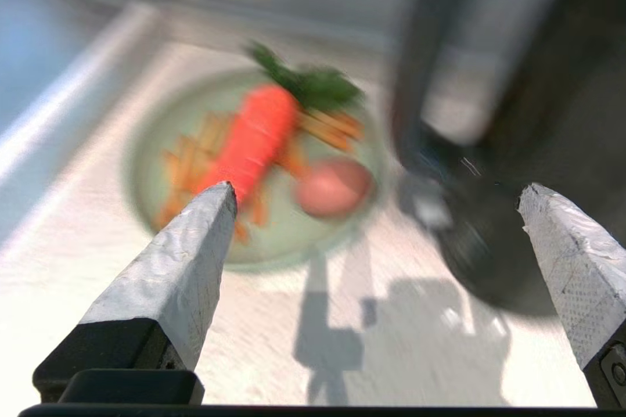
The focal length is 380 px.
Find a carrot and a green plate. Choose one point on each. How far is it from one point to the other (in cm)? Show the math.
Carrot: pixel (262, 127), depth ≈ 28.2 cm
Green plate: pixel (295, 233), depth ≈ 28.3 cm
Difference across the image ≈ 8.3 cm
Depth difference = 28.3 − 28.2 = 0.1 cm
Total distance = √(difference across the image² + depth difference²) = √(8.3² + 0.1²) = 8.3 cm
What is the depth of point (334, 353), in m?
0.242
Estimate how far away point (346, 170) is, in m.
0.278
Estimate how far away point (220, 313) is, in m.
0.255
